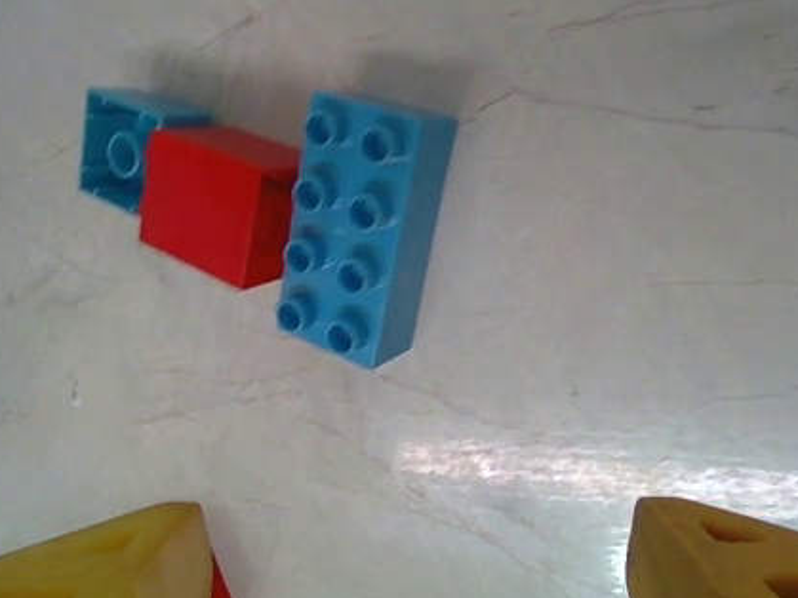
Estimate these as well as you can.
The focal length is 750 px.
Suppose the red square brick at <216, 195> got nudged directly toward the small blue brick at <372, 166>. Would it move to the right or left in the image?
right

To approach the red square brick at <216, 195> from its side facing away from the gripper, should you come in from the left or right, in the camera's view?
left

